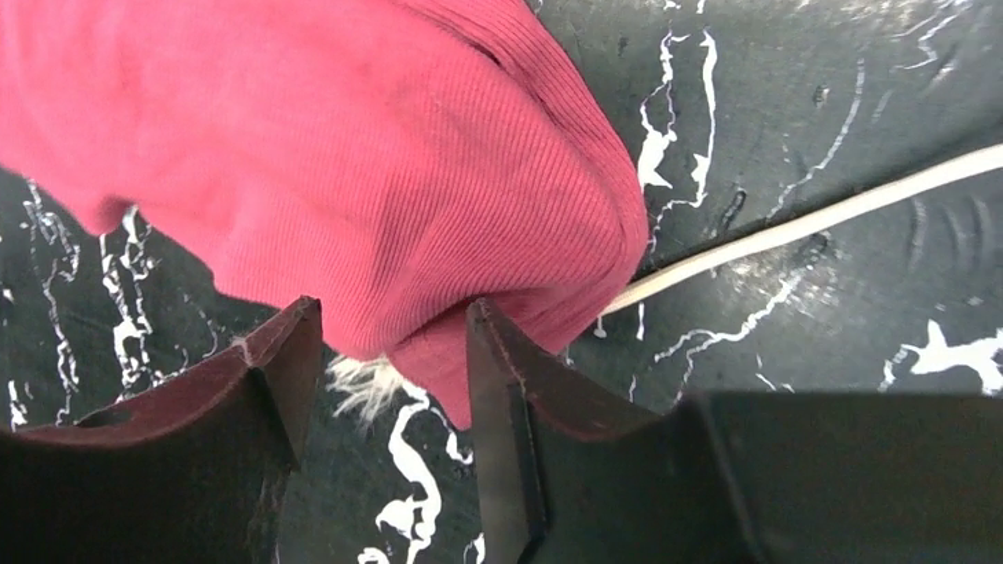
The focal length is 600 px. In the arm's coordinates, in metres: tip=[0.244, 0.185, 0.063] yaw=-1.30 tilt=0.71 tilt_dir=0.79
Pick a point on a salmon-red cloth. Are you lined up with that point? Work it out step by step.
Salmon-red cloth: at (267, 69)
Going straight down, the gripper lands at: (421, 283)
Gap right in the image: about -0.047 m
Gap up in the image: about 0.058 m
Image right, in the arm's axes = (cos(yaw), sin(yaw)) = (cos(-1.30), sin(-1.30)) = (0.267, -0.964)
Image up, in the arm's axes = (-sin(yaw), cos(yaw)) = (0.964, 0.267)
Move = gap right * image right + gap up * image up = -0.047 * (0.267, -0.964) + 0.058 * (0.964, 0.267) = (0.043, 0.061) m
New position = tip + move = (0.244, 0.185) + (0.043, 0.061) = (0.287, 0.246) m
Length of the move = sqrt(0.043^2 + 0.061^2) = 0.075 m
Lined up (within 0.02 m)? 0.075 >= 0.02, so no
